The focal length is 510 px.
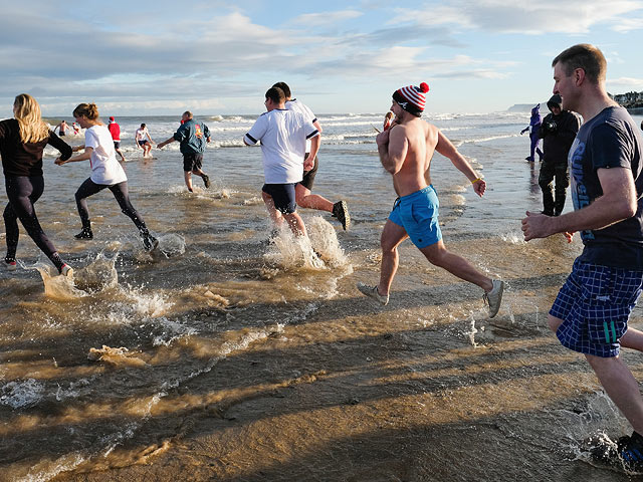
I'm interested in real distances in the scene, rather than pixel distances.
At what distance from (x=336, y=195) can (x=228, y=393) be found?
28.5ft

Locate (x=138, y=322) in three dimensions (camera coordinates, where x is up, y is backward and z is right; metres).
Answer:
(-0.73, -4.52, -1.63)

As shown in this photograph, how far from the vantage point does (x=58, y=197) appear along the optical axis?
37.8 ft

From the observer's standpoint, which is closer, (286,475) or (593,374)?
(286,475)

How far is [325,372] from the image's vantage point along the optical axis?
11.9 feet

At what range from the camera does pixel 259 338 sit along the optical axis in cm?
418

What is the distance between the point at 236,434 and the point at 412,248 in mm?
4495

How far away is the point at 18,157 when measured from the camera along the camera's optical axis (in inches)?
218

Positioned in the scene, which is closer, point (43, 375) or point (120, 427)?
point (120, 427)

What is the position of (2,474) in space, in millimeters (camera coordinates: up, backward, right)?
(-1195, -2600, -1632)

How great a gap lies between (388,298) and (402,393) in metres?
1.51

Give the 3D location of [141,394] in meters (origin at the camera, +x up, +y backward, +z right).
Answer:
(-1.01, -3.34, -1.19)

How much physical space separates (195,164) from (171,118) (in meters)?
67.7

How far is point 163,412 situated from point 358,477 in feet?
4.29

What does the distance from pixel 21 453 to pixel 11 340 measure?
1723 mm

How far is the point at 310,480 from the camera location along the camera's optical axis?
8.30 ft

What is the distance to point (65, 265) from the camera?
5559 mm

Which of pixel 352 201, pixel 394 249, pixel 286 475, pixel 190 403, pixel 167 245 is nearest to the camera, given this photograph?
pixel 286 475

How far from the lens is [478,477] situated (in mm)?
2531

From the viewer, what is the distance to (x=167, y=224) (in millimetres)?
8812

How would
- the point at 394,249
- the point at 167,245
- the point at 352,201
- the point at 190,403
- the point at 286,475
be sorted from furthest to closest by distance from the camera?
the point at 352,201, the point at 167,245, the point at 394,249, the point at 190,403, the point at 286,475

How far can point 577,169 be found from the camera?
8.41ft

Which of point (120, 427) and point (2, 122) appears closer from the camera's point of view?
point (120, 427)
